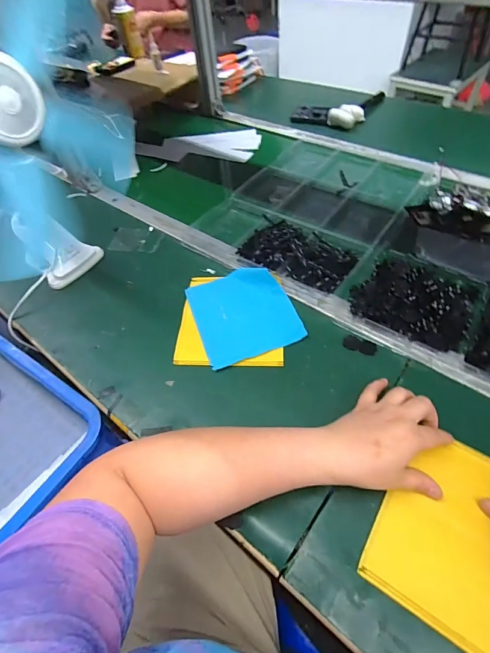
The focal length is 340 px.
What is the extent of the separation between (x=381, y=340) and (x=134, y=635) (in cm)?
49.0

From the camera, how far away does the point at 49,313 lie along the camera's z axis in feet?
1.859

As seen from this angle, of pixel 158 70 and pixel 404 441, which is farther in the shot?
pixel 158 70

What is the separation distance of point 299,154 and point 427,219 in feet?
1.159

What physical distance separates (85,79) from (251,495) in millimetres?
1066

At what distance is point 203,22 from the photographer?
2.776ft

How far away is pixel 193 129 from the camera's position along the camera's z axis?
1.064 m

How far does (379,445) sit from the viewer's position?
325 mm

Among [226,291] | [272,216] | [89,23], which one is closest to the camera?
[226,291]

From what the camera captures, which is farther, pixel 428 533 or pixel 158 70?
pixel 158 70

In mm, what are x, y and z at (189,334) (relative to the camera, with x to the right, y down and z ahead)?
(-83, 11, 510)

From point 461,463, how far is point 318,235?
0.403 m

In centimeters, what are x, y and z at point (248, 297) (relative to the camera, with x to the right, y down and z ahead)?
(0.5, -4.5, 54.1)

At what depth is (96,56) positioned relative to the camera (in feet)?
5.393

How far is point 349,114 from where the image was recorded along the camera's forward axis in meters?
0.868

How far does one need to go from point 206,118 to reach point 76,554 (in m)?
1.152

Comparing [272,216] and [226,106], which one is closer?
[272,216]

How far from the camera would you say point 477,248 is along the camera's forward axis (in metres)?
0.551

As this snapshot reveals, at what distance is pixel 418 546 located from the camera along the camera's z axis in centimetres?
33.0

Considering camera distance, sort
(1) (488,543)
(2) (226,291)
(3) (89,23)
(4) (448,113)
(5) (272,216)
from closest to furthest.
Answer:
(1) (488,543) < (2) (226,291) < (5) (272,216) < (4) (448,113) < (3) (89,23)

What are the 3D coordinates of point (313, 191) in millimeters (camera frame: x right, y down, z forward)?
(143, -284, 719)

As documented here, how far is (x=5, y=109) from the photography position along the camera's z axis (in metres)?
0.372

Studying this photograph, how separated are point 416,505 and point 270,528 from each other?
15.1 centimetres
